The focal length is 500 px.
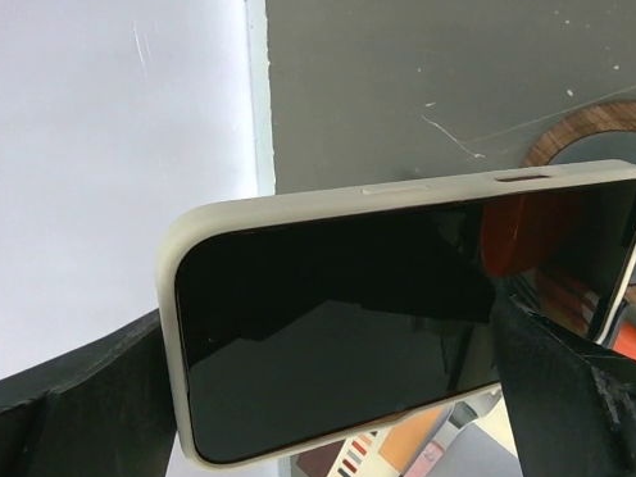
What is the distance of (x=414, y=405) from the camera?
143mm

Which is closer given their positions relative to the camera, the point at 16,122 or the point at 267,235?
the point at 267,235

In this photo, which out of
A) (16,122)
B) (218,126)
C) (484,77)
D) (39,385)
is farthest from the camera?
(218,126)

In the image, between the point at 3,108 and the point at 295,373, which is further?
the point at 3,108

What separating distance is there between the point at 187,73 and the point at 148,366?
26.5 cm

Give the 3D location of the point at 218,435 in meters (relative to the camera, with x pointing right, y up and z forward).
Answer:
(-0.024, -0.048, 0.121)

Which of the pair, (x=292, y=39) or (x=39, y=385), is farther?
(x=292, y=39)

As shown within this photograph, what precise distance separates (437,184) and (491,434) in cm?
24.4

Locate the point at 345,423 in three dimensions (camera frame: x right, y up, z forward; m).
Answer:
(0.008, -0.050, 0.135)

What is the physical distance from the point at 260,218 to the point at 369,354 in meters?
0.05

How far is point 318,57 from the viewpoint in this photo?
12.17 inches

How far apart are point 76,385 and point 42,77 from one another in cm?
23.9

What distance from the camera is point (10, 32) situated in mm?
254

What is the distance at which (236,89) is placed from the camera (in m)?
0.37

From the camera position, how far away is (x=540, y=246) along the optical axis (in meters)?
0.14

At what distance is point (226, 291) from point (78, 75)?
23.4 centimetres

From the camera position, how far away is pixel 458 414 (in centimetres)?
32.1

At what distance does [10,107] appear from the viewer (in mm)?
263

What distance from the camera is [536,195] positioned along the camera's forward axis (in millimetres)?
131

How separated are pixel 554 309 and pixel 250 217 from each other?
10.6 cm

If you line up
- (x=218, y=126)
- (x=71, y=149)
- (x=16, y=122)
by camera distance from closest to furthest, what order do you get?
(x=16, y=122) → (x=71, y=149) → (x=218, y=126)

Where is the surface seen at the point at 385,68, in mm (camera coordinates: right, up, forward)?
(38, 95, 281)

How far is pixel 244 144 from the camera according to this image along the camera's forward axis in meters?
0.38
